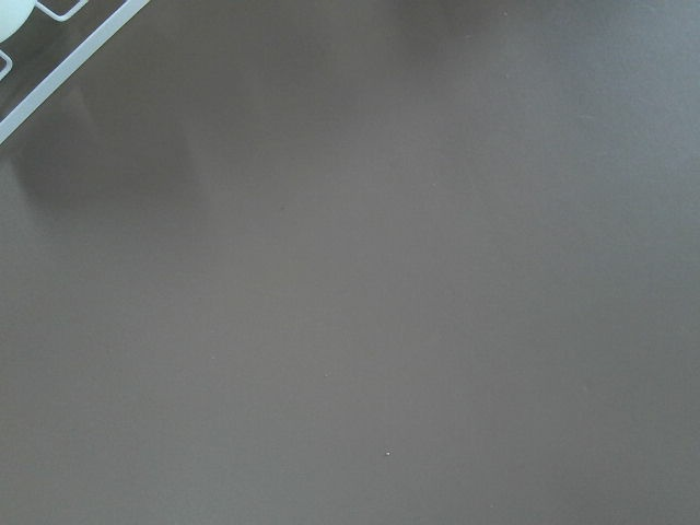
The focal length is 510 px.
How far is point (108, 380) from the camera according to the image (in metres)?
0.358

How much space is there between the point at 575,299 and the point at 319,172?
0.200 meters

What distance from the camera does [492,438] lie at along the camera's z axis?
13.93 inches

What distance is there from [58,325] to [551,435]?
355 millimetres

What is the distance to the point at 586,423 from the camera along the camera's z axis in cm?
35.3

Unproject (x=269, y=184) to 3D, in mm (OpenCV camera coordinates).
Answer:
(-57, -57, 360)

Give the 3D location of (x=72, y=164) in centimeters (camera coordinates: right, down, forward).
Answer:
(-19.8, -7.2, 36.2)

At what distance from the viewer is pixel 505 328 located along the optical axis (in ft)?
1.166

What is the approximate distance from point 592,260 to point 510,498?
175mm

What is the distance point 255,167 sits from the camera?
1.182 feet

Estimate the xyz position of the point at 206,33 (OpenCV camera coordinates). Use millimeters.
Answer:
(-103, -166, 363)

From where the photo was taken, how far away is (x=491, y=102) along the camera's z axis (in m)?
0.359

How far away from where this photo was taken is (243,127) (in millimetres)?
361

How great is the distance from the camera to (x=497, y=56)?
1.181 ft

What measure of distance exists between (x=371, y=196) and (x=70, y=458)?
0.281 meters

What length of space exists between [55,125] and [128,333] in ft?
0.517

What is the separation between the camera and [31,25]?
1.134ft

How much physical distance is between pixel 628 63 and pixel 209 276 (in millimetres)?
332
